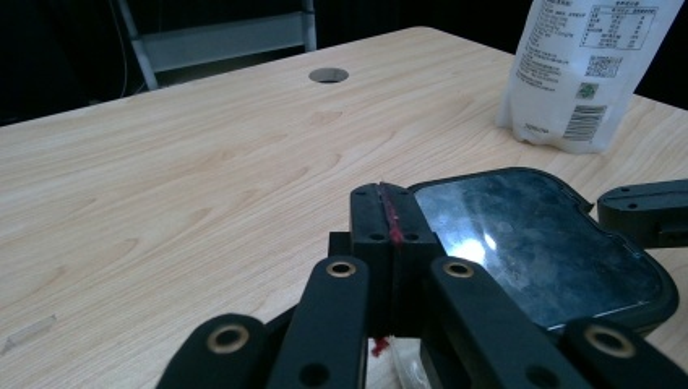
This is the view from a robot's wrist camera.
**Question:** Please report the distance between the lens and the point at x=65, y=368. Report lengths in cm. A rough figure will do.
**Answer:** 17

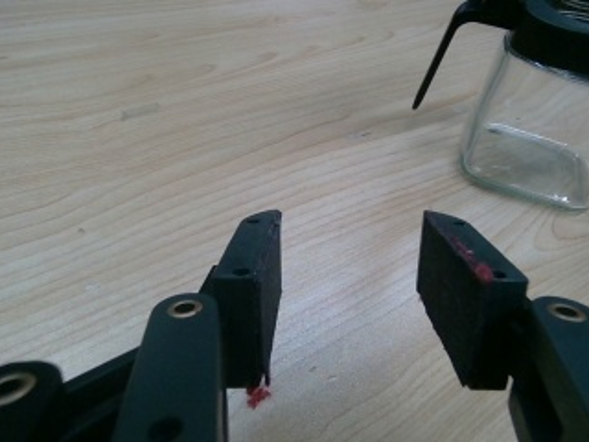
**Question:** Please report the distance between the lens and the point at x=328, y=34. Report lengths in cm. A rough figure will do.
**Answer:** 33

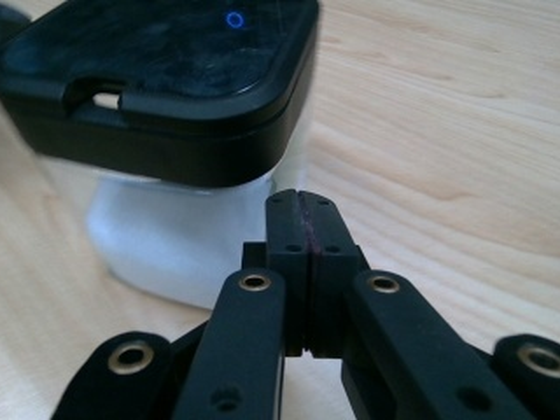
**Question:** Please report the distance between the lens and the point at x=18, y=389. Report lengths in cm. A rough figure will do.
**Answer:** 12

